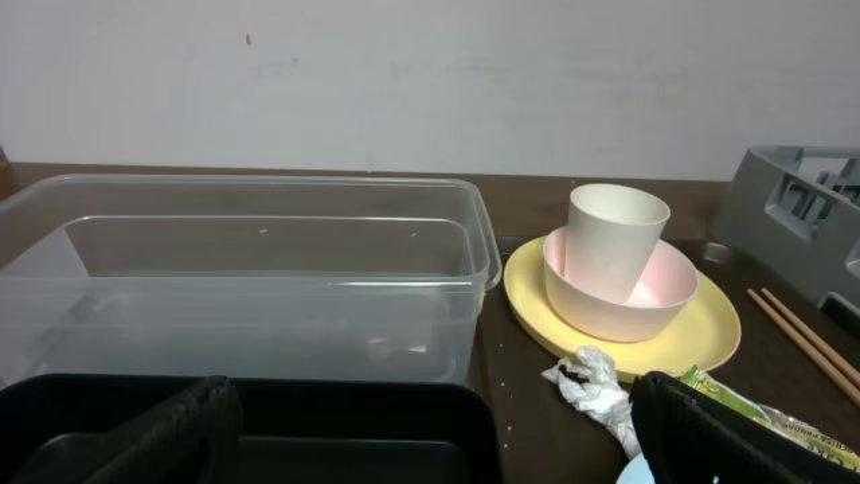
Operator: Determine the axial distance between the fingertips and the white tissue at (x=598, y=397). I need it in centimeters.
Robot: About 12.9 cm.
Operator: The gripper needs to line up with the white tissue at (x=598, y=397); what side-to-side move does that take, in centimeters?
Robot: Best guess: 10.3 cm right.
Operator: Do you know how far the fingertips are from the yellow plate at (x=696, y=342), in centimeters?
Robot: Approximately 30.9 cm.
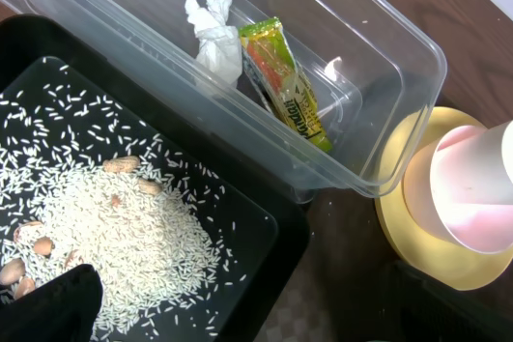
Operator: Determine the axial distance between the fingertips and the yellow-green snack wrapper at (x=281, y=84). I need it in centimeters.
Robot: About 21.3 cm.
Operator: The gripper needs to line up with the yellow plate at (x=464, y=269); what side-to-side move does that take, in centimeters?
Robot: Best guess: 22.9 cm right.
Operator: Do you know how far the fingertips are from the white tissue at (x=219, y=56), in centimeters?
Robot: Approximately 20.3 cm.
